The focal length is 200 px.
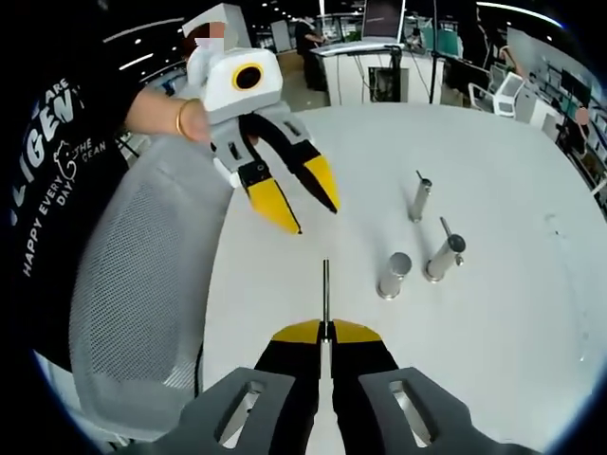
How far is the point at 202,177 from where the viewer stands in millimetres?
304

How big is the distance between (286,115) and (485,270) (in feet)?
0.924

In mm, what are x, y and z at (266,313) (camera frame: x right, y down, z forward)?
(-53, 89, 200)

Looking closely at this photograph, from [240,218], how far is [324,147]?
20.0 cm

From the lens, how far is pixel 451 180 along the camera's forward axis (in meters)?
0.259

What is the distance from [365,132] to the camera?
365mm

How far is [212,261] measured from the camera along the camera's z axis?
280 millimetres

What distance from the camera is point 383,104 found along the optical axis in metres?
0.443

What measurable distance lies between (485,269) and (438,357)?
0.390ft

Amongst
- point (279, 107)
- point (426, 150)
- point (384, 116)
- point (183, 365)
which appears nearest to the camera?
point (279, 107)

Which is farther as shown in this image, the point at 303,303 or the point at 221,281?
the point at 221,281

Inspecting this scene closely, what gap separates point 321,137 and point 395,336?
0.364 m

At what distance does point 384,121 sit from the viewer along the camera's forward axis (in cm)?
38.4

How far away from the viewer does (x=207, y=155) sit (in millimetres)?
313

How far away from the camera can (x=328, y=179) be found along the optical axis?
0.157m

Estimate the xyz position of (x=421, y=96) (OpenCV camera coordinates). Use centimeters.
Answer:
(105.6, -134.8, 146.0)

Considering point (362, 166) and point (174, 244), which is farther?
point (362, 166)
